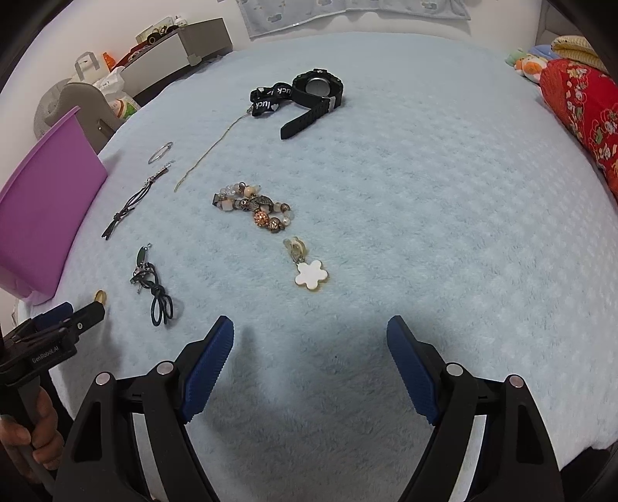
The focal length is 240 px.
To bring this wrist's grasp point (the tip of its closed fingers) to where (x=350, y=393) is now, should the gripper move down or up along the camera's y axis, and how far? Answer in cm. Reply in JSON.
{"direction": "down", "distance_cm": 3.1}

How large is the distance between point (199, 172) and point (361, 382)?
0.251m

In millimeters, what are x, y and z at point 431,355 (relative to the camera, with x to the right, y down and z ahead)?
(48, 36, 81)

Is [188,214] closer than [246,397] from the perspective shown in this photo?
No

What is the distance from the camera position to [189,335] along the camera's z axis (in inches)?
5.47

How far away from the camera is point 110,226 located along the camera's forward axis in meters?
0.216

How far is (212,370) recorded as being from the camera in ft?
0.282

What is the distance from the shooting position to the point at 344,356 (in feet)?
0.390

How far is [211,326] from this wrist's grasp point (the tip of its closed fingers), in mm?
66

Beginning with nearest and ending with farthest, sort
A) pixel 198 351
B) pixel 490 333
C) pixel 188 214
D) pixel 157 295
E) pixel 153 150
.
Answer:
pixel 198 351 < pixel 490 333 < pixel 157 295 < pixel 188 214 < pixel 153 150

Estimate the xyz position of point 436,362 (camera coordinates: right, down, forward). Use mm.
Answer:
(48, 38, 76)

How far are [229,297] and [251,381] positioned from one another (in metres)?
0.057

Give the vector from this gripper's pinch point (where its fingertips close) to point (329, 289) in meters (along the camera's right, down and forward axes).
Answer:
(0.010, -0.022, 0.010)

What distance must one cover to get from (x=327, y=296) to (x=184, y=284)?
0.348 ft

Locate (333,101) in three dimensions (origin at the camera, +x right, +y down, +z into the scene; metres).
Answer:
(0.028, -0.197, 0.239)

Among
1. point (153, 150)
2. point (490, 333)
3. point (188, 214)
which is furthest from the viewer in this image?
point (153, 150)

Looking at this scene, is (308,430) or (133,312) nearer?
(308,430)

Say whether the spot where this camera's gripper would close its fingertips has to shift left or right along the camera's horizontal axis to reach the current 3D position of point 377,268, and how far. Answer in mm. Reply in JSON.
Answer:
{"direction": "right", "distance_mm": 40}

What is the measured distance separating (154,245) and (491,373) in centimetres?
27.8

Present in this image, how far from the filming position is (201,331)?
139mm

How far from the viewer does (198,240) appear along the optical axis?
0.178 meters

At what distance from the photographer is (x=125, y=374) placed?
0.130 m

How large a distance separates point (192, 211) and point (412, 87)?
0.358m

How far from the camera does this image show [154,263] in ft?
0.578

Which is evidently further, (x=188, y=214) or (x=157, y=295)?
(x=188, y=214)

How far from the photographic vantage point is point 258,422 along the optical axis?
0.351ft

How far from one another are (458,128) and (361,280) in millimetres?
227
